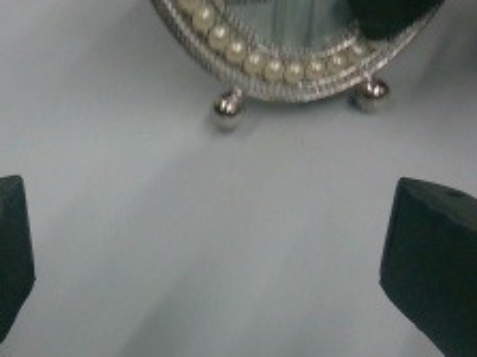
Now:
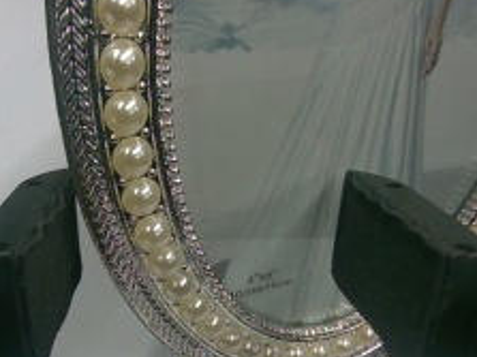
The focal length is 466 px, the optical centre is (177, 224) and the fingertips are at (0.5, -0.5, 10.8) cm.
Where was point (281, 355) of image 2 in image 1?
[261, 65]
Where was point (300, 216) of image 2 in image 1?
out of view
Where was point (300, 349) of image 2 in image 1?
[278, 64]
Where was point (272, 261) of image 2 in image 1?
out of view
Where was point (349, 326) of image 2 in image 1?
[322, 54]
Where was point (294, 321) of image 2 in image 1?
[275, 40]
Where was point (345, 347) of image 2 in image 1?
[317, 70]
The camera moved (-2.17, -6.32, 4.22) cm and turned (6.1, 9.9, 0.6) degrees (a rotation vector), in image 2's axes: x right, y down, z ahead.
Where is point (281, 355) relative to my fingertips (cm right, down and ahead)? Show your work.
Match in image 1: (261, 65)
Lens distortion: small
With the camera's turn undone = (261, 65) rotated by (-6.1, -9.9, -0.6) degrees = (177, 120)
Parallax in y = 120 - 355 = -235 px
Pixels from centre = 120 - 224 = -104 px
Depth = (focal length · move down - pixels from centre · move ahead) / parallax = (466 · (-6.32) - (-104) · 4.22) / (-235) = (-2945.12 - (-438.88)) / (-235) = -2506.24 / (-235) = 10.7 cm
Right of the camera = (x - centre x) · depth / focal length = (281 - 177) · 10.7 / 466 = 2.4 cm
Down from the camera = (y - centre y) · depth / focal length = (355 - 224) · 10.7 / 466 = 3.0 cm
Offset = (right, down, depth) - fingertips = (2.4, 3.0, 10.7) - (0.5, -0.5, 10.8) = (1.9, 3.5, -0.1) cm
Would the fingertips close on that exact spot? no
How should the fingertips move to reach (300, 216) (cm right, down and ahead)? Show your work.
Match in image 1: out of view, so can't triangulate
Estimated depth ≈ 10.6 cm
Right of the camera = (x - centre x) · depth / focal length = (300 - 177) · 10.6 / 466 = 2.8 cm
Down from the camera = (y - centre y) · depth / focal length = (216 - 224) · 10.6 / 466 = -0.2 cm
Offset = (right, down, depth) - fingertips = (2.8, -0.2, 10.6) - (0.5, -0.5, 10.8) = (2.3, 0.3, -0.2) cm
Would the fingertips close on that exact spot? maybe
